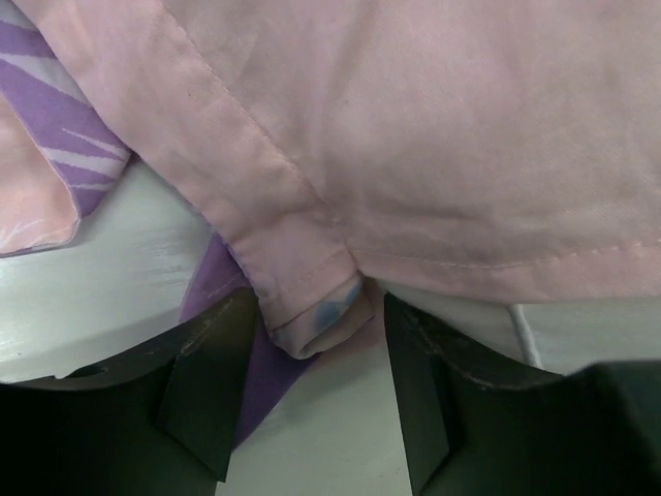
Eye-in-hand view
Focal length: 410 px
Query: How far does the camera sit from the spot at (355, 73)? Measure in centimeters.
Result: ~8 centimeters
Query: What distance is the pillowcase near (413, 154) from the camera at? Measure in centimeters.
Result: ~8 centimeters
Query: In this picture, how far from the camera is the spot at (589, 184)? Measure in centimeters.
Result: ~7 centimeters
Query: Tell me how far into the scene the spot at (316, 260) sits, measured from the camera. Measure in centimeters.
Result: ~12 centimeters
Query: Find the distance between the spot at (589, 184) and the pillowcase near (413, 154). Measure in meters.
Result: ~0.03 meters
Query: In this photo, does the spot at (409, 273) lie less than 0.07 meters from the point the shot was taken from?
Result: No
